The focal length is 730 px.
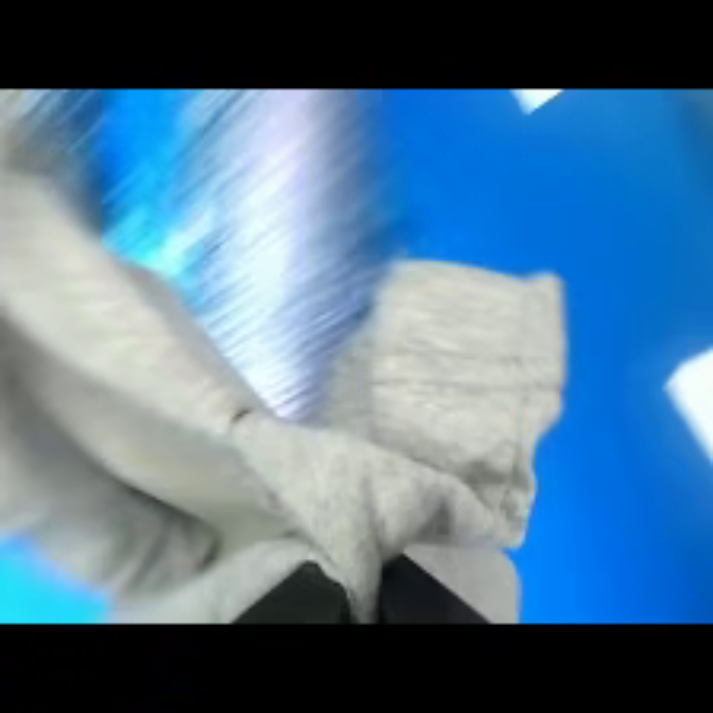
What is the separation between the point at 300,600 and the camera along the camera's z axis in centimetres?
12.3

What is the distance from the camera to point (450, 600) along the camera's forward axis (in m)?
0.124

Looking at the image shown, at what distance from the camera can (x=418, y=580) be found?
13.3 cm

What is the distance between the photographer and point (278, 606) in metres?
0.120
